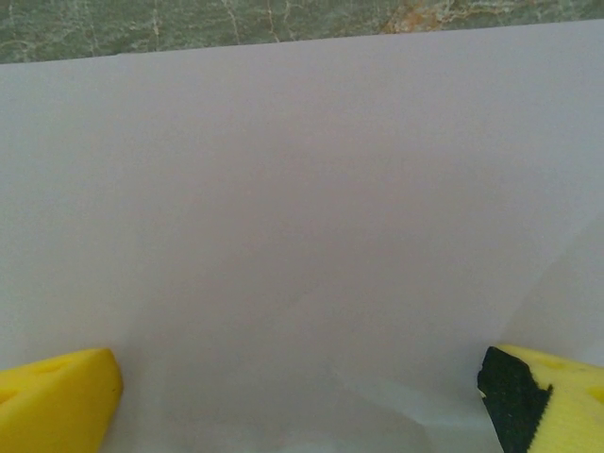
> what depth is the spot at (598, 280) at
Its depth is about 0.091 metres.
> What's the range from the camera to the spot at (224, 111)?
Maybe 0.092 metres.
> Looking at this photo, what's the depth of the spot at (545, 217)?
It's 0.091 metres away.
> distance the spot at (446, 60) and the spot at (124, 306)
It comes to 0.101 metres.
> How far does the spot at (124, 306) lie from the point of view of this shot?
0.094 metres.
